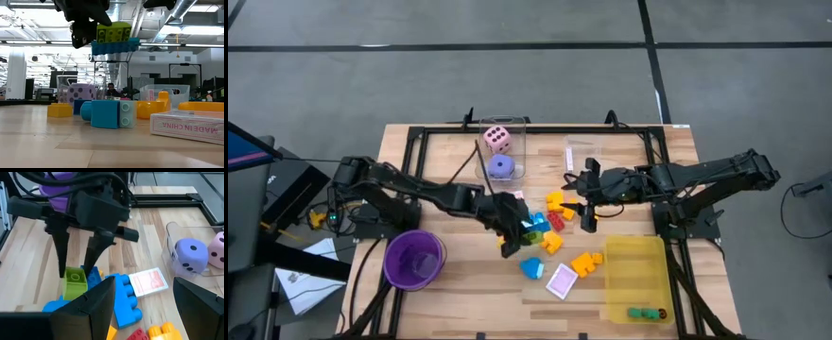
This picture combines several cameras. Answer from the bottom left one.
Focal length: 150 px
What's the actual width across the pink-white card located at (149, 281)? Use a full sentence.
The width across the pink-white card located at (149, 281) works out to 3.4 inches.
Distance from the purple die located at (191, 255) to the pink-white card located at (149, 281)? Use a full sentence.
Measured in 3D, the distance from the pink-white card located at (149, 281) to the purple die located at (191, 255) is 4.9 inches.
